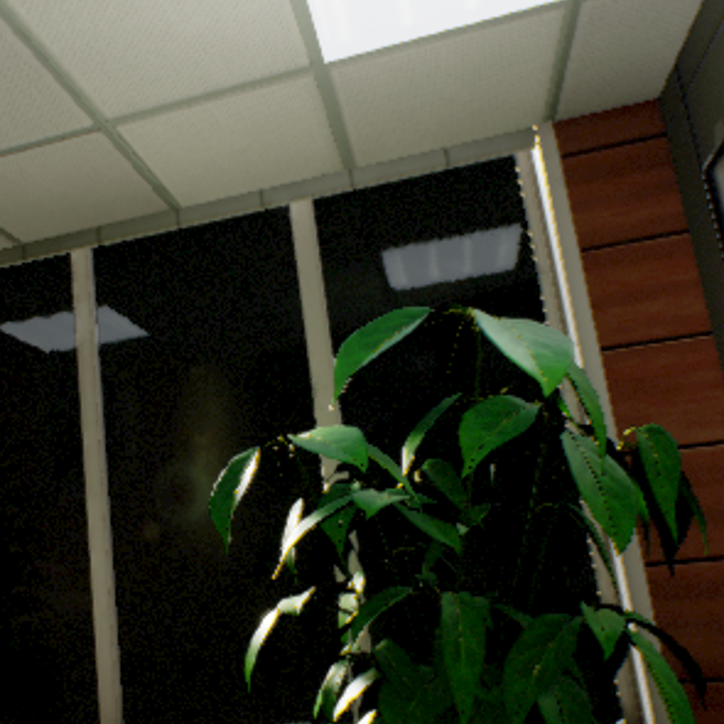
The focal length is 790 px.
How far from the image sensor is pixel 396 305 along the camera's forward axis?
172 inches

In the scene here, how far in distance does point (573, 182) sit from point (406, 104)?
3.18 feet

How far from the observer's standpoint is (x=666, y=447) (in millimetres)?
3386

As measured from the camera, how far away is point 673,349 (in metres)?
4.00

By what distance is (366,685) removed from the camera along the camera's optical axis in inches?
123

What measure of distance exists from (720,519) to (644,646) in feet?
3.58

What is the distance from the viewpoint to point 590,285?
411 centimetres

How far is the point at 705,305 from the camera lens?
4.02m

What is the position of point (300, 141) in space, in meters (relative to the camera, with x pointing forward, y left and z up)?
(3.96, 0.34, 1.09)

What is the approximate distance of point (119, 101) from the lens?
3.32m

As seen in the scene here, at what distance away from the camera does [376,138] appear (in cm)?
408

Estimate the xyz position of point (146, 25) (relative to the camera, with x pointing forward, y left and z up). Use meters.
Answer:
(2.90, 0.83, 1.26)

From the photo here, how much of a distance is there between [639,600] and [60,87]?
3360 mm

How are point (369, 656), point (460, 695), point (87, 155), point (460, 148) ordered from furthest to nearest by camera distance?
point (460, 148)
point (87, 155)
point (369, 656)
point (460, 695)

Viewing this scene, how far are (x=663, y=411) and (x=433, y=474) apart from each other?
1.15 metres

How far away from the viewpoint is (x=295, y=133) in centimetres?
388

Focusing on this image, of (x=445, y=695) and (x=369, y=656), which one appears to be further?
(x=369, y=656)

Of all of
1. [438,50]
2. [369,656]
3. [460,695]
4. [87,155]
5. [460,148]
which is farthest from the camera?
[460,148]

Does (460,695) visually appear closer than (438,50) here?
Yes

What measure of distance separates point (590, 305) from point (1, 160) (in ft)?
9.61

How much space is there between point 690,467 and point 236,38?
8.95ft

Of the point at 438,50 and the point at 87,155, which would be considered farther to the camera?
the point at 87,155

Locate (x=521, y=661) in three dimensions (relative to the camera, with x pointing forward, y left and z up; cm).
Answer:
(283, -52, -104)
